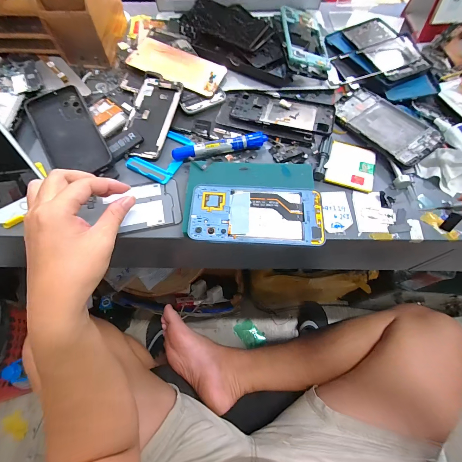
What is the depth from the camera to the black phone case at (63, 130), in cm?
36.2
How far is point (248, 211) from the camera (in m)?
0.298
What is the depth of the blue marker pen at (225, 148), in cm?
36.2
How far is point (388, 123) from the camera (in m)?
0.370
